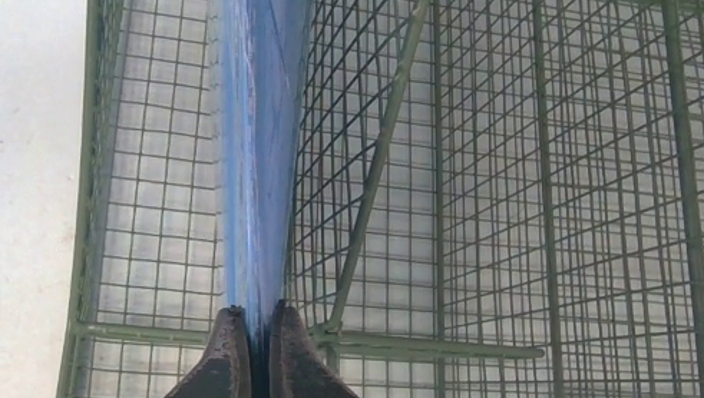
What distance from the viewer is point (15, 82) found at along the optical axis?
0.284 m

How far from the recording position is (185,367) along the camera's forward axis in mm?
269

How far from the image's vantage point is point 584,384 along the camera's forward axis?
0.332 meters

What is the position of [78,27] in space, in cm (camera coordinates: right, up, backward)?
(-13.9, 8.7, -30.4)

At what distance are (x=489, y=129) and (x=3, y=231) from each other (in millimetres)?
259

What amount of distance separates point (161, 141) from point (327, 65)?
10.0 cm

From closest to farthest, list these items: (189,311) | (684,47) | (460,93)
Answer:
1. (189,311)
2. (460,93)
3. (684,47)

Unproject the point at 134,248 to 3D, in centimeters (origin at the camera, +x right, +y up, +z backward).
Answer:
(-10.2, -2.3, -27.6)

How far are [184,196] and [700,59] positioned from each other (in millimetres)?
343

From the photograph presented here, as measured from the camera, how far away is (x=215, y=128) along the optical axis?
309mm

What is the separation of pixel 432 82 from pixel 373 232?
9.7 cm

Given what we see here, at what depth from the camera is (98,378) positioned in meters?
0.254

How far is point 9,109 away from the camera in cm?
28.0

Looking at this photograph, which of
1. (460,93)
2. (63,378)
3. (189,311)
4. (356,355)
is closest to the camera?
(63,378)

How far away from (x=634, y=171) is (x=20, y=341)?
0.331 m

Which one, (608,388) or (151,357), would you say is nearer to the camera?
(151,357)

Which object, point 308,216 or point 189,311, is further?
point 308,216

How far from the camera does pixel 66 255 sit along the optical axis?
26.9cm

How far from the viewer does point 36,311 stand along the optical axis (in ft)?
0.844

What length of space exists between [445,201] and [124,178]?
167 mm

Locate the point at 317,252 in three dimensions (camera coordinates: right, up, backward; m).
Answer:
(-0.018, -0.027, -0.304)

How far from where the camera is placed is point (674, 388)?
330mm

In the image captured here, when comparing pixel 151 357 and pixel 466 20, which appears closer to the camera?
pixel 151 357
